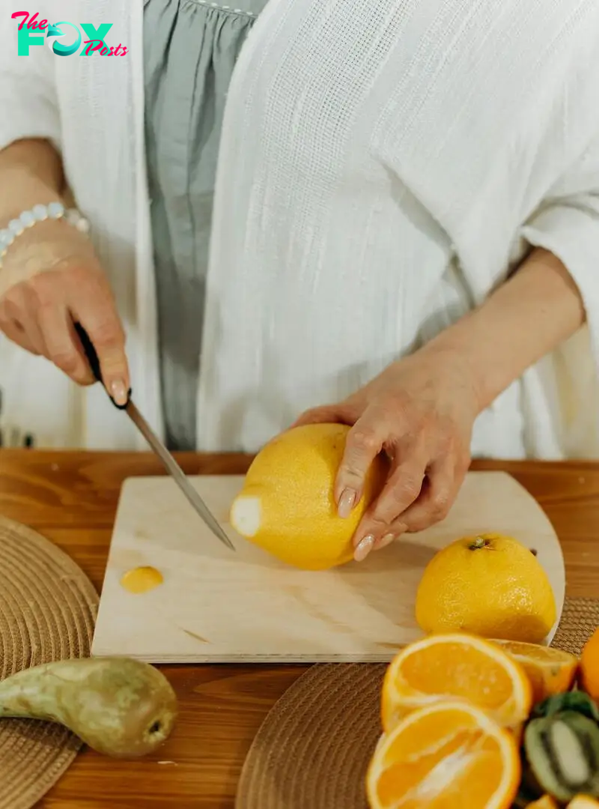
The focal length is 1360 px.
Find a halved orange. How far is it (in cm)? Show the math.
Pixel: (457, 679)
Endpoints: (385, 675), (529, 683)
Span in the image = √((529 − 385)² + (683 − 675)²) = 144 px
Physical span ≈ 6.9 cm
Distance = focal length × physical span / span in the image = 1360 × 6.9 / 144 = 65.2 cm
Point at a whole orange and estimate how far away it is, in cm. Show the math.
Pixel: (487, 589)
Endpoints: (420, 582), (555, 599)
Span in the image = √((555 − 420)² + (599 − 582)²) = 136 px
Physical span ≈ 7.2 cm
Distance = focal length × physical span / span in the image = 1360 × 7.2 / 136 = 72.0 cm
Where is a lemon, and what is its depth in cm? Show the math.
Pixel: (302, 498)
Endpoints: (284, 562), (323, 424)
Span in the image = √((323 − 284)² + (562 − 424)²) = 143 px
Physical span ≈ 8.2 cm
Distance = focal length × physical span / span in the image = 1360 × 8.2 / 143 = 78.0 cm
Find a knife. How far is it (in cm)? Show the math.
Pixel: (155, 444)
Endpoints: (74, 324), (231, 549)
Span in the image = √((231 − 74)² + (549 − 324)²) = 274 px
Physical span ≈ 17.0 cm
Distance = focal length × physical span / span in the image = 1360 × 17.0 / 274 = 84.4 cm
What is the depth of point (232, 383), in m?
0.940
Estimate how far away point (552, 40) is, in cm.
81.2
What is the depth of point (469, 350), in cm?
85.2
